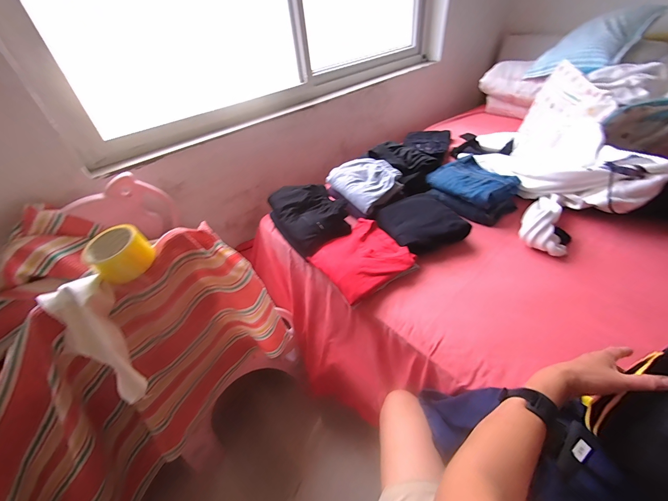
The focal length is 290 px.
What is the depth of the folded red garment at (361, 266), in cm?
80.2
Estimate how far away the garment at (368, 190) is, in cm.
97.6
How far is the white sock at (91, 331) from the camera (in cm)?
49.5
